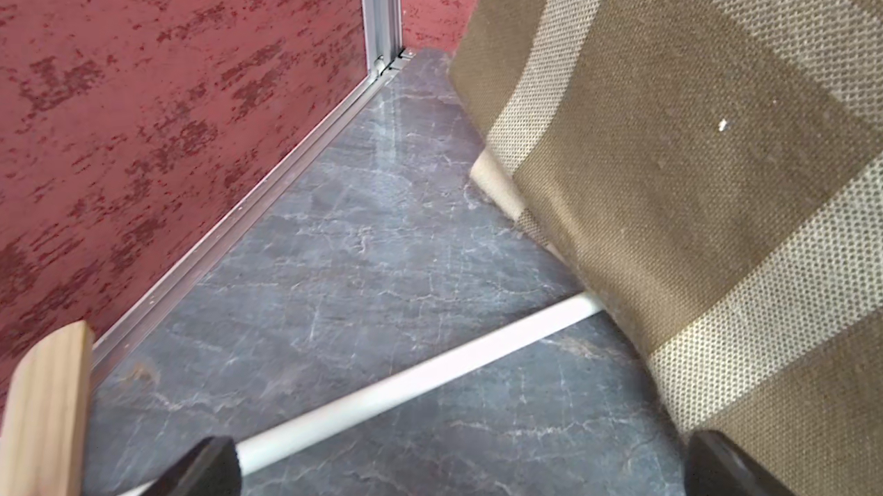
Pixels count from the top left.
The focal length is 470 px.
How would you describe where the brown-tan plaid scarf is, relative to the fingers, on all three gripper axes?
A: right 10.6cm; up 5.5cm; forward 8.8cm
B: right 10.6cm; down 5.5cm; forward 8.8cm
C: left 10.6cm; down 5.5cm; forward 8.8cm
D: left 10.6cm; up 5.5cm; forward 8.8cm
A
